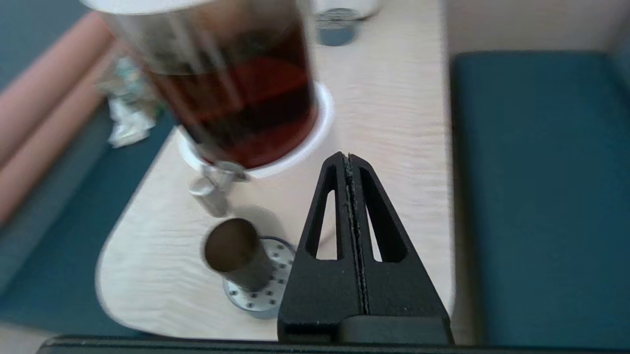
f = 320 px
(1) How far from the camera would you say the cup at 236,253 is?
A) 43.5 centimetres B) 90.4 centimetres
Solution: A)
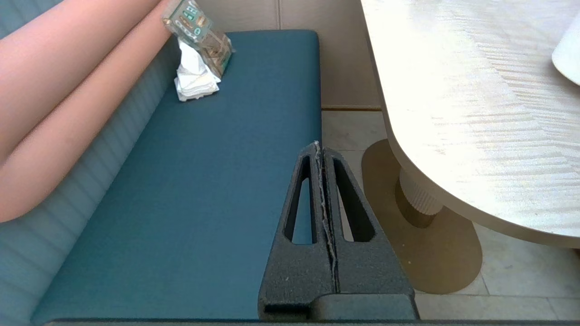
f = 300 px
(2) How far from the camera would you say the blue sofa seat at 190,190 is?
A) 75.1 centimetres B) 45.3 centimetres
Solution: A)
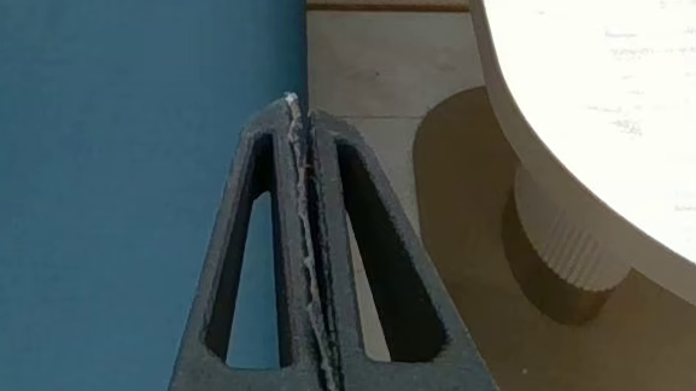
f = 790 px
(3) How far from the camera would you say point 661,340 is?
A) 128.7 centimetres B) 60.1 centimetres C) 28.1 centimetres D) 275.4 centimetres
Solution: A)
